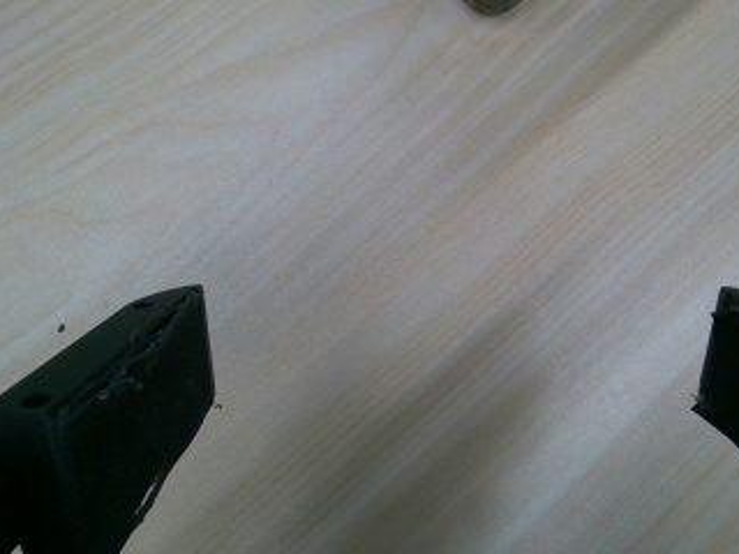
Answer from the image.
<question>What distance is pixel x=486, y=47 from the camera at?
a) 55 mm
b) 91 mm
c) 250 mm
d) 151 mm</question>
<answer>d)</answer>
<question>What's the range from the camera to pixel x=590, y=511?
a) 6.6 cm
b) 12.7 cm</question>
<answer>b)</answer>
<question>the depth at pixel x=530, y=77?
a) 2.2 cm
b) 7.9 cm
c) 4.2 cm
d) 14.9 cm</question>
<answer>d)</answer>
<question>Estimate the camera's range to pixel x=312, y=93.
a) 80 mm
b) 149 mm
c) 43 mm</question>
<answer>b)</answer>
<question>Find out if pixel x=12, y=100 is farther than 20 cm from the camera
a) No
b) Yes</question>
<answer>a)</answer>
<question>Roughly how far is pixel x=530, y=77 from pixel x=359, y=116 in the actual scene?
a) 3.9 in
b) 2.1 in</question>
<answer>b)</answer>
